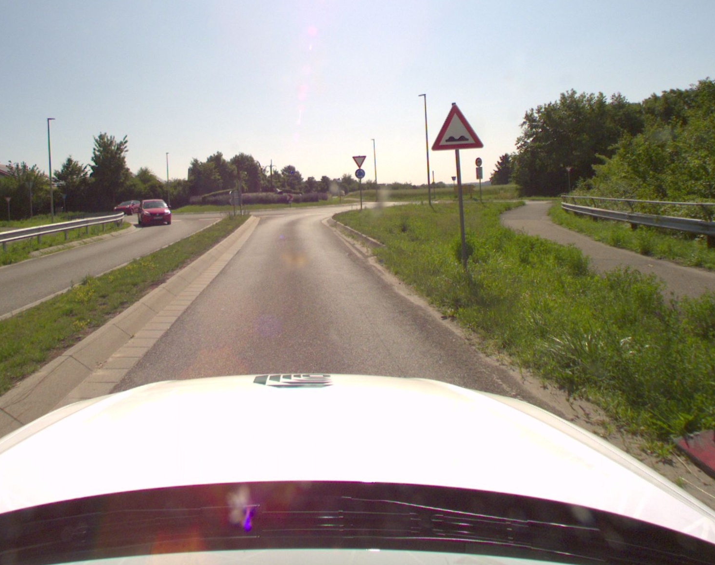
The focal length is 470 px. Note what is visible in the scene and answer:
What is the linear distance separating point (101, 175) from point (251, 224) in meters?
44.5

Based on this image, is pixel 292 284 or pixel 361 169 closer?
pixel 292 284

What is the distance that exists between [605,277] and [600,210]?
13.3m

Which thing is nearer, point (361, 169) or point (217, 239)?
point (217, 239)

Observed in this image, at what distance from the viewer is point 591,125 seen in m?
61.3

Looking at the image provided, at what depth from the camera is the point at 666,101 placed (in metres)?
62.9

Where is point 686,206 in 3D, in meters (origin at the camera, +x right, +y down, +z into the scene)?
(8.43, -2.07, 13.64)

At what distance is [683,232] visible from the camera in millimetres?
13545

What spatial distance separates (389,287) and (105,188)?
6204 centimetres

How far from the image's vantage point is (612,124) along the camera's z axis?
2591 inches

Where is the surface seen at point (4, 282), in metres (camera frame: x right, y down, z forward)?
(-6.15, 0.07, 7.51)

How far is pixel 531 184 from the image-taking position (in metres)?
61.5

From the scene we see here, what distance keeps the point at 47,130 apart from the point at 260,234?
25.6 m

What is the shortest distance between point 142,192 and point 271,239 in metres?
57.3

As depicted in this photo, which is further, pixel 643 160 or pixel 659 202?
pixel 643 160

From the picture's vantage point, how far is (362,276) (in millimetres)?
7551

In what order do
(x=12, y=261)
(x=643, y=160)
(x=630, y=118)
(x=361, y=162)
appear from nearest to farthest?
(x=12, y=261) → (x=643, y=160) → (x=361, y=162) → (x=630, y=118)

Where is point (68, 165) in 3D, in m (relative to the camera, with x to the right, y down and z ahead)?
(-37.93, -14.54, 55.30)

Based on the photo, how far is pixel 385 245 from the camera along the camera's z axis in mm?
10540

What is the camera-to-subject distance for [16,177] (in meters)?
53.4

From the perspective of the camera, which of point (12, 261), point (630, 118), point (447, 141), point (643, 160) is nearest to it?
point (447, 141)

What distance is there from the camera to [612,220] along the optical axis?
1646cm

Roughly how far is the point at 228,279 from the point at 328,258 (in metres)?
2.97
